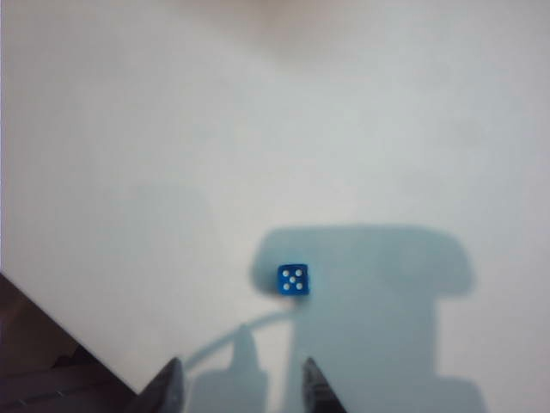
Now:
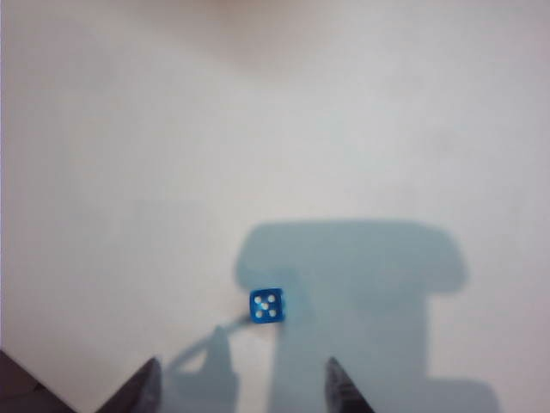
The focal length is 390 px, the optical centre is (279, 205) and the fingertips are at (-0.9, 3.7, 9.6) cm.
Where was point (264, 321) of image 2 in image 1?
[291, 293]
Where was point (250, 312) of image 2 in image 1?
[277, 286]
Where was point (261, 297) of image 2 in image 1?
[289, 271]
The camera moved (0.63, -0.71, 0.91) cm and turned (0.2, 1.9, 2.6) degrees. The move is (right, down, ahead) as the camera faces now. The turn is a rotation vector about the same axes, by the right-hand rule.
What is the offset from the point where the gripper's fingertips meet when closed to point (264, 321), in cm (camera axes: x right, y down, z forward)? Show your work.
Same point in image 1: (291, 293)
Lens distortion: small
Without the rotation = (291, 293) rotated by (-0.2, -1.9, -2.6) degrees = (282, 294)
Parallax in y = 294 - 321 = -27 px
Pixels from centre = 294 - 205 = 89 px
Depth = (focal length × move down - pixels from centre × move ahead) / parallax = (390 × (-0.71) - 89 × 0.91) / (-27) = (-276.9 - 80.99) / (-27) = -357.89 / (-27) = 13.3 cm
Right of the camera = (x - centre x) × depth / focal length = (264 - 279) × 13.3 / 390 = -0.5 cm
Down from the camera = (y - centre y) × depth / focal length = (321 - 205) × 13.3 / 390 = 4.0 cm
Offset = (right, down, depth) - fingertips = (-0.5, 4.0, 13.3) - (-0.9, 3.7, 9.6) = (0.4, 0.3, 3.7) cm
Between the fingers? no
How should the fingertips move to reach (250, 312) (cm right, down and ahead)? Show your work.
Same point in image 1: (277, 286)
Lens distortion: small
Without the rotation = (277, 286) rotated by (-0.2, -1.9, -2.6) degrees = (268, 288)
Parallax in y = 288 - 312 = -24 px
Pixels from centre = 288 - 205 = 83 px
Depth = (focal length × move down - pixels from centre × move ahead) / parallax = (390 × (-0.71) - 83 × 0.91) / (-24) = (-276.9 - 75.53) / (-24) = -352.43 / (-24) = 14.7 cm
Right of the camera = (x - centre x) × depth / focal length = (250 - 279) × 14.7 / 390 = -1.1 cm
Down from the camera = (y - centre y) × depth / focal length = (312 - 205) × 14.7 / 390 = 4.0 cm
Offset = (right, down, depth) - fingertips = (-1.1, 4.0, 14.7) - (-0.9, 3.7, 9.6) = (-0.2, 0.3, 5.1) cm
Between the fingers? no
